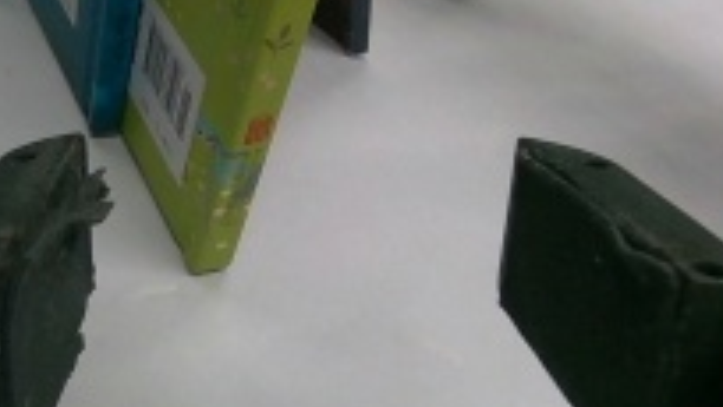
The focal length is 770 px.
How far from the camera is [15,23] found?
0.699 ft

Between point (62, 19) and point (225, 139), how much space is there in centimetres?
8.1

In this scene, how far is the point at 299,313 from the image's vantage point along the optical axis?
17.7cm

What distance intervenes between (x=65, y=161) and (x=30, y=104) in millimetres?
118

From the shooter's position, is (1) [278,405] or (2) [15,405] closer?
(2) [15,405]

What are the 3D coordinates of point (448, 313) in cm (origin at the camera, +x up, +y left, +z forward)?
(-2.6, -2.0, 19.7)

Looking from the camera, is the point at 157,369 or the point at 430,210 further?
the point at 430,210

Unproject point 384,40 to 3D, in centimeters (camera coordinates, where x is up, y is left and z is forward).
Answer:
(6.2, -0.8, 29.2)

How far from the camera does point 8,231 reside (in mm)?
69

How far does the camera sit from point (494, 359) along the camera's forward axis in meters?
0.19

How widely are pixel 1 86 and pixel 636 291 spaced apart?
16.8 cm

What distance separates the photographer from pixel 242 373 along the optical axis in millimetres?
158

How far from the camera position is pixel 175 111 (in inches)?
6.44

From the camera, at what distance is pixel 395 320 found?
18.7 cm

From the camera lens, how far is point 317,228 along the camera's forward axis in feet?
0.66

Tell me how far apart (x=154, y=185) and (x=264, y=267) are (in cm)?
3.3

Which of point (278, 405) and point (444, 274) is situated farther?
point (444, 274)

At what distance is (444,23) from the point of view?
324mm

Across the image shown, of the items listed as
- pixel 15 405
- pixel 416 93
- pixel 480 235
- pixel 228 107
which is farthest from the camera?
pixel 416 93

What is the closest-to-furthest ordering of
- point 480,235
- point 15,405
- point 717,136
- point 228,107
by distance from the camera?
1. point 15,405
2. point 228,107
3. point 480,235
4. point 717,136

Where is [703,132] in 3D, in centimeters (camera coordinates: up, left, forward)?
(2.9, -13.4, 33.4)

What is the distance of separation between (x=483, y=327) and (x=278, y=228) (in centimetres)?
5.5

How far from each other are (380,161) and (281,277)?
2.52 inches
